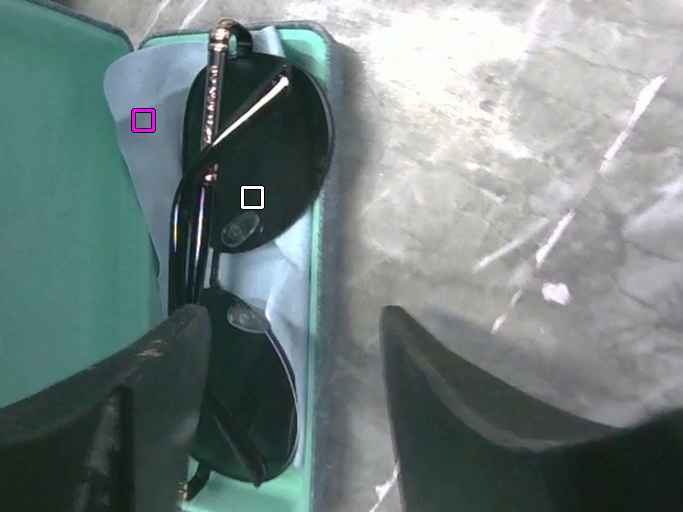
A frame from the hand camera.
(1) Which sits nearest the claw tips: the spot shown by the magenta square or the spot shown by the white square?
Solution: spot shown by the white square
